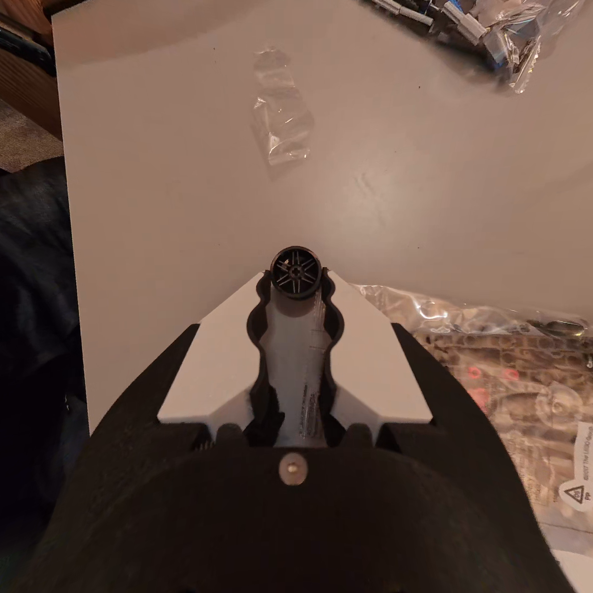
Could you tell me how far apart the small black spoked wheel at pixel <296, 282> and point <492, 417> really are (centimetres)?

12.2 cm

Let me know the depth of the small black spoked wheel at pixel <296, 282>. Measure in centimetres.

14.9 cm

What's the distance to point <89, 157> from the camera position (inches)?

7.9 in

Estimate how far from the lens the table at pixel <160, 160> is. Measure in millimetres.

191 mm

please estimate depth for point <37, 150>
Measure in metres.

1.155 m

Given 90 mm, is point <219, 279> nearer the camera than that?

No

